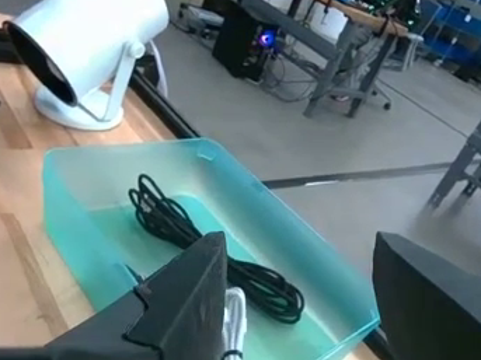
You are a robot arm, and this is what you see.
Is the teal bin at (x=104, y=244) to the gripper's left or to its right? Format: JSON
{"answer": "left"}
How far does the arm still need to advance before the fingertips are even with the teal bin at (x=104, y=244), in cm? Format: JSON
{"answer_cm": 17.8}
